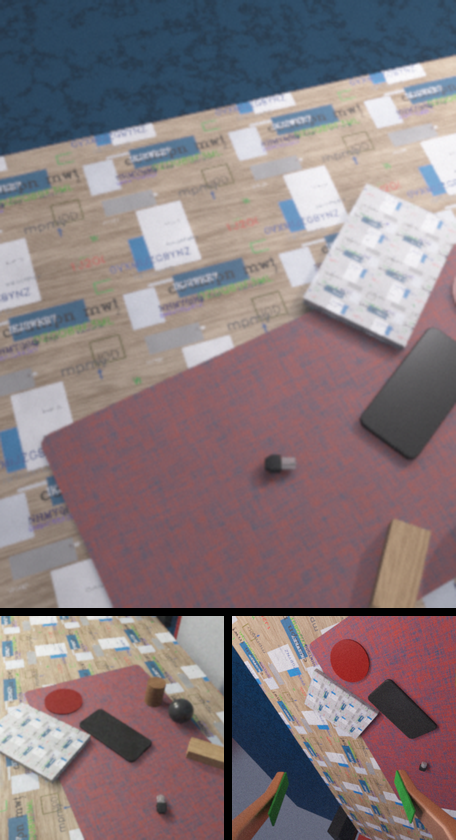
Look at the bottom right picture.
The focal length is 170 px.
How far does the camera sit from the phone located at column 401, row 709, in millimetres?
~372 millimetres
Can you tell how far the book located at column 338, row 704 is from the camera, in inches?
~17 inches
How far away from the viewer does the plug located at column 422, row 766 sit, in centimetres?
~45 centimetres
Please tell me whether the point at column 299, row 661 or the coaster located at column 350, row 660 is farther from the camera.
the point at column 299, row 661
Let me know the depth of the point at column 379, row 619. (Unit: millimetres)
~285 millimetres
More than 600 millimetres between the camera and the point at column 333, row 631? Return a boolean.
false
